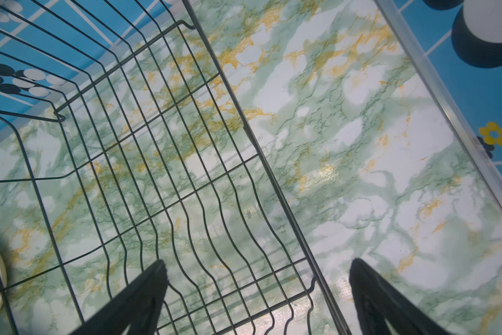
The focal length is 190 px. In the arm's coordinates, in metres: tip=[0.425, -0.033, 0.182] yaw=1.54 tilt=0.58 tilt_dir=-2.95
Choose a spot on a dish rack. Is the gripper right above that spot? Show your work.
Dish rack: pixel (161, 160)
Going straight down, the gripper lands at: (271, 215)
Gap right in the image ≈ -0.168 m
Gap up in the image ≈ 0.072 m
Image right, in the arm's axes = (cos(yaw), sin(yaw)) = (cos(1.54), sin(1.54)) = (0.031, 1.000)
Image up, in the arm's axes = (-sin(yaw), cos(yaw)) = (-1.000, 0.031)
Move = gap right × image right + gap up × image up = -0.168 × (0.031, 1.000) + 0.072 × (-1.000, 0.031) = (-0.077, -0.166) m
Target = tip + move = (0.425, -0.033) + (-0.077, -0.166) = (0.348, -0.199) m
Length of the move = √((-0.077)² + (-0.166)²) = 0.183 m
Lined up (within 0.02 m)? 0.183 ≥ 0.02, so no
